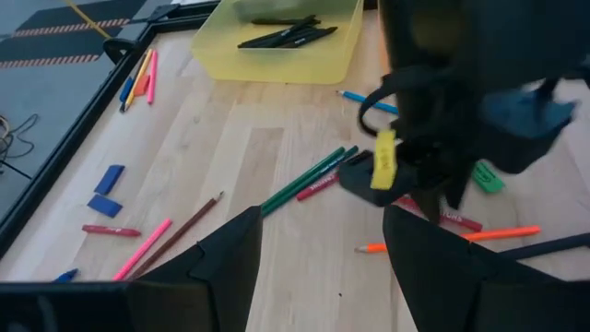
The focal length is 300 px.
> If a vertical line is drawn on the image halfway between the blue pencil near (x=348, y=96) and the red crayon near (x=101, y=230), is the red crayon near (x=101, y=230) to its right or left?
Left.
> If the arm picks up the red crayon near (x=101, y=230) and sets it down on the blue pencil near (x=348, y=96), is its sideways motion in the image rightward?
Yes.
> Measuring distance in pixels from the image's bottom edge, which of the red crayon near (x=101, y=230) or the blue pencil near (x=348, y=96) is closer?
The red crayon.
